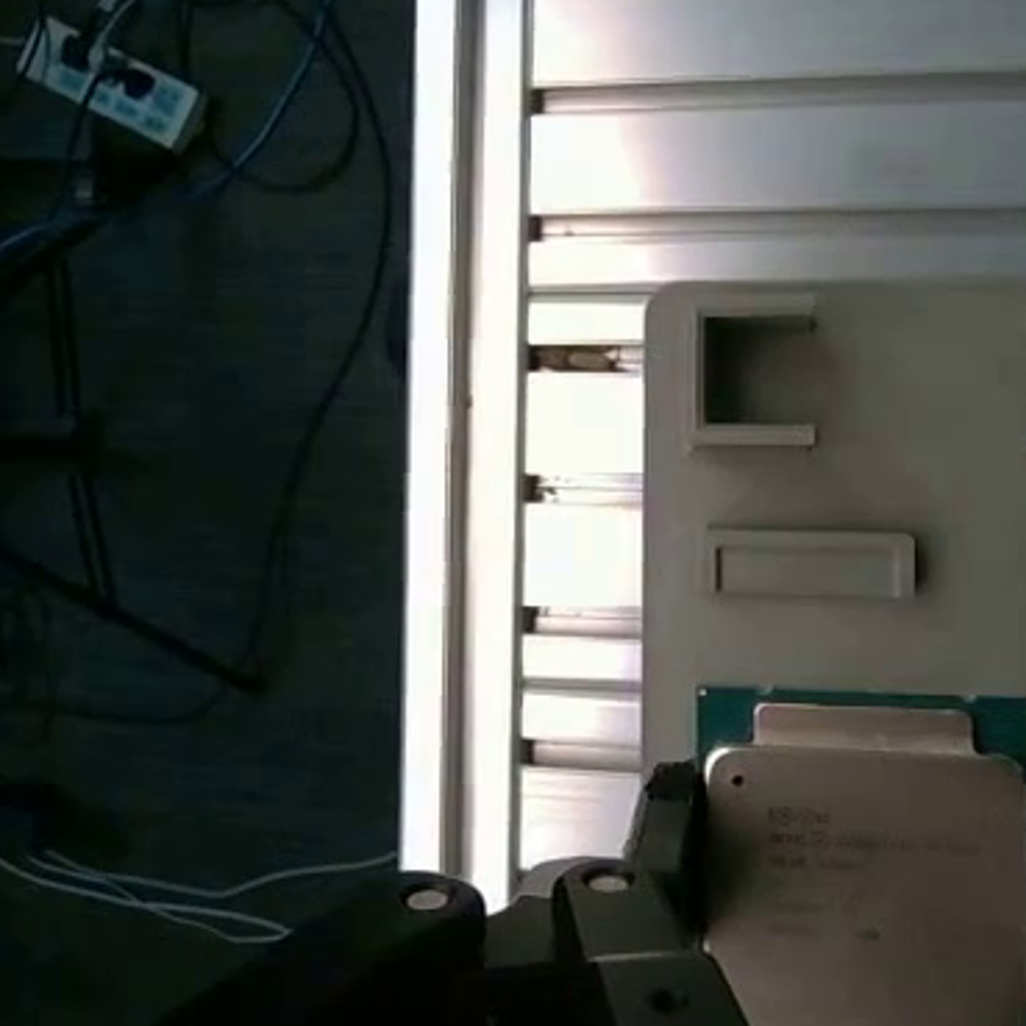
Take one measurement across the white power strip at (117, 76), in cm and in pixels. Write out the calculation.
Physical size: about 7.5 cm
Endpoints: (98, 115), (128, 55)
Size in the image = sqrt((128 - 98)^2 + (115 - 55)^2) = 67 px
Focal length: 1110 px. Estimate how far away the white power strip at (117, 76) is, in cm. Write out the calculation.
Depth = focal length * physical size / size in the image = 1110 * 7.5 / 67 = 124.3 cm
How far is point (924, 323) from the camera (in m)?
0.312
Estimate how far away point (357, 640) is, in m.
1.188
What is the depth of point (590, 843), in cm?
32.9
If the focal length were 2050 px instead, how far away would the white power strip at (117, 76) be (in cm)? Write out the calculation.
Depth = focal length * physical size / size in the image = 2050 * 7.5 / 67 = 229.5 cm
